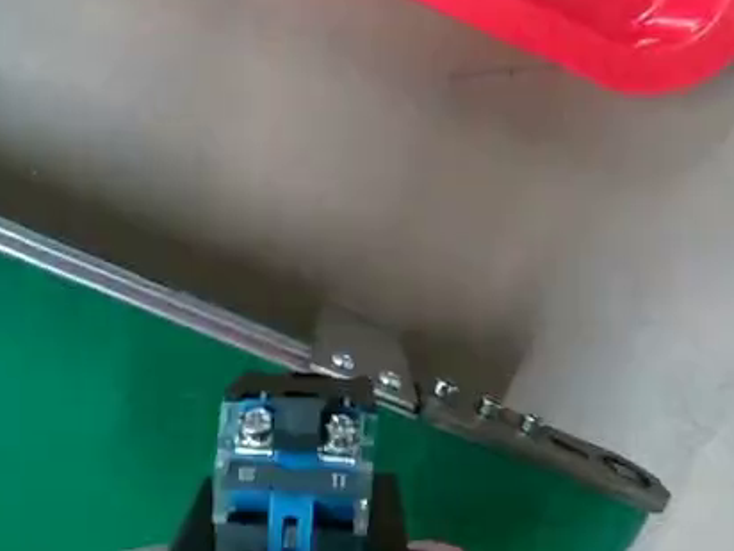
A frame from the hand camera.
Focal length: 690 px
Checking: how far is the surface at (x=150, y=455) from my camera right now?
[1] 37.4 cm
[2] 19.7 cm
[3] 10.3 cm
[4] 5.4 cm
2

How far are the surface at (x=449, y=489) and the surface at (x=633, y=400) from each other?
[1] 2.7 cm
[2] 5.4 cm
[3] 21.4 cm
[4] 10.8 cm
4

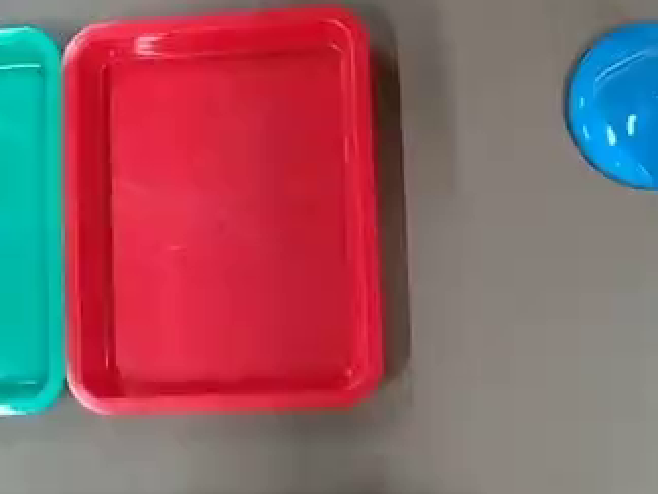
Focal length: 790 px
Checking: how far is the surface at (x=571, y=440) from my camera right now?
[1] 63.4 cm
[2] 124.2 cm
1

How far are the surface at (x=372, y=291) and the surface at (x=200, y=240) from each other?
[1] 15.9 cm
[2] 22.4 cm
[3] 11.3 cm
1

